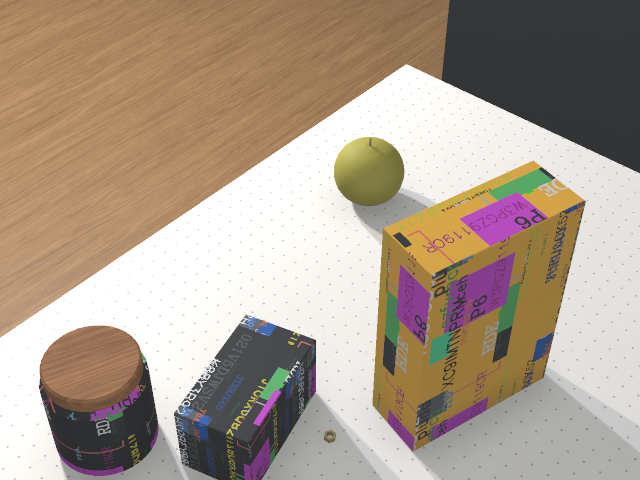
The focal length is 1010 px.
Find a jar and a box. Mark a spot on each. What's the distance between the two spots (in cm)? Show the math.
Jar: at (98, 400), depth ~ 78.9 cm
Box: at (471, 300), depth ~ 77.8 cm
Difference across the image ~ 29.9 cm
Depth difference = 78.9 - 77.8 = 1.1 cm
Straight-line distance = sqrt(difference across the image**2 + depth difference**2) = sqrt(29.9**2 + 1.1**2) = 29.9 cm
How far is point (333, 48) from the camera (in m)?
2.552
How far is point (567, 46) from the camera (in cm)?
125.6
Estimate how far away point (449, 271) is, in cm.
73.6
